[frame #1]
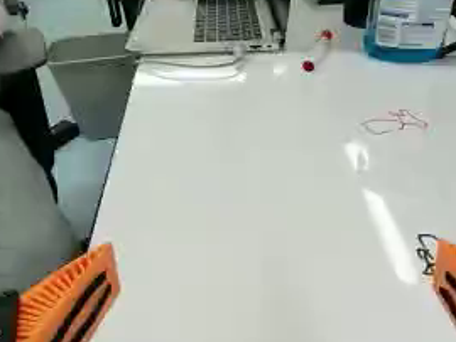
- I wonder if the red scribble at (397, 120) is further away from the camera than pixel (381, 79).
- nope
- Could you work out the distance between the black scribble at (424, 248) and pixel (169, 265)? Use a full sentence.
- Between the black scribble at (424, 248) and pixel (169, 265), the distance is 7.5 in.
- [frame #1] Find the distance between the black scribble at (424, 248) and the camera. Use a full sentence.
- Seen from the camera, the black scribble at (424, 248) lies at a depth of 11.5 in.
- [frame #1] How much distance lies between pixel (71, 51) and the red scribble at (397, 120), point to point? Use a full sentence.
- The distance from pixel (71, 51) to the red scribble at (397, 120) is 56.6 in.
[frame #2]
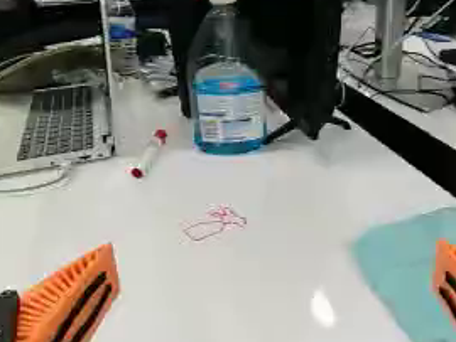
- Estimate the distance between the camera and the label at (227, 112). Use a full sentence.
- The label at (227, 112) lies at roughly 22.6 in from the camera.
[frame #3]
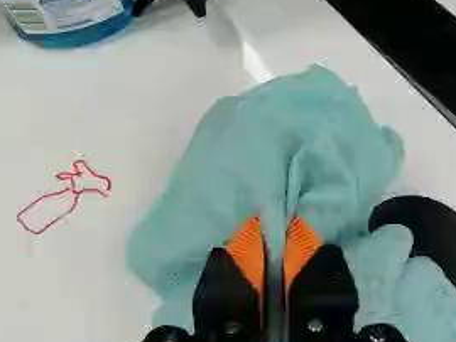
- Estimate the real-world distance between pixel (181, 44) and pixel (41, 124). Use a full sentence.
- As the crow flies, pixel (181, 44) to pixel (41, 124) is 5.6 in.
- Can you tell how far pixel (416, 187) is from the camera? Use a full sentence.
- The camera sees pixel (416, 187) at a depth of 11.7 in.
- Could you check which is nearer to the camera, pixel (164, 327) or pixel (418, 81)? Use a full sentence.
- Of pixel (164, 327) and pixel (418, 81), the lower depth value goes to pixel (164, 327).
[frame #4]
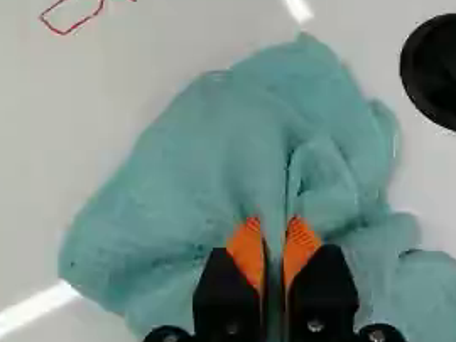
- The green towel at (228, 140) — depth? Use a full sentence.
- The camera is separated from the green towel at (228, 140) by 8.6 in.
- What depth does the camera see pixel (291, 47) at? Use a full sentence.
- Relative to the camera, pixel (291, 47) sits at a depth of 9.8 in.
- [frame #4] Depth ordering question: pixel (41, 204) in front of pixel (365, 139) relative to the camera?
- nope
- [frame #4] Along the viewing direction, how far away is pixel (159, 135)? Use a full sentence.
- The depth of pixel (159, 135) is 9.0 in.
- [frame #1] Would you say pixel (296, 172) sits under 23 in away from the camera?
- yep
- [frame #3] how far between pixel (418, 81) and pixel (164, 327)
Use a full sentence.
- As the crow flies, pixel (418, 81) to pixel (164, 327) is 13.5 in.
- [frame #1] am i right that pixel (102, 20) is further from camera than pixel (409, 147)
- yep
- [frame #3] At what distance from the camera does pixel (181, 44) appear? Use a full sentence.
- The photo places pixel (181, 44) at a depth of 15.5 in.
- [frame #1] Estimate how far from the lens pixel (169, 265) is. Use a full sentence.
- The range from the camera to pixel (169, 265) is 11.5 in.
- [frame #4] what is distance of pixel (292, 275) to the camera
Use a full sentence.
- The distance from the camera to pixel (292, 275) is 5.8 in.
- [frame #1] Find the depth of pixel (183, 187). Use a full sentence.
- Measured from the camera, pixel (183, 187) is 14.1 in away.
